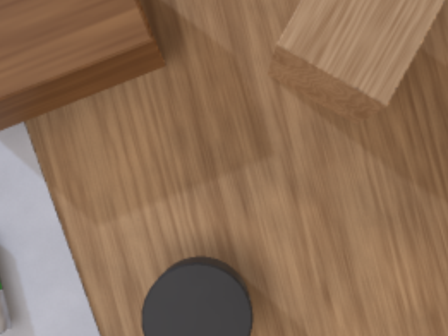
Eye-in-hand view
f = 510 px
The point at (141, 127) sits 29 cm from the camera.
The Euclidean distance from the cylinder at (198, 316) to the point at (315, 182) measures 10 cm.
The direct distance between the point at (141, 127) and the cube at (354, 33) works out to 13 cm.
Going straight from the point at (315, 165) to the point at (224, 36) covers 9 cm.
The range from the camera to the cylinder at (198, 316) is 25 cm.
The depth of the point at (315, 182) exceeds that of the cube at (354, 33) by 5 cm.
